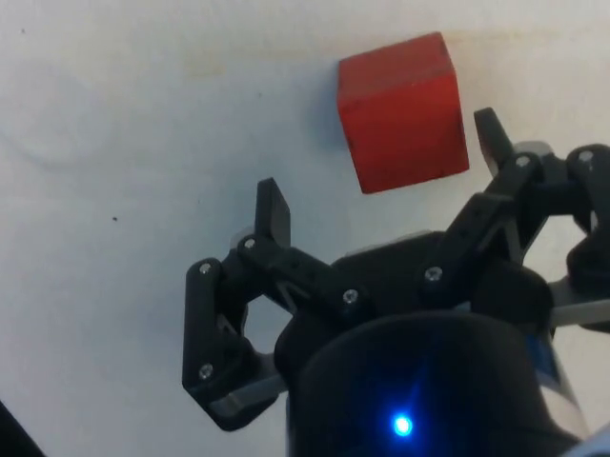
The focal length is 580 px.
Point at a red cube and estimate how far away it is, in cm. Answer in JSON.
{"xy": [396, 97], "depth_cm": 23.5}
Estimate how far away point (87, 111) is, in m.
0.308
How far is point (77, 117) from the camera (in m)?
0.310
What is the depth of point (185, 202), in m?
0.339
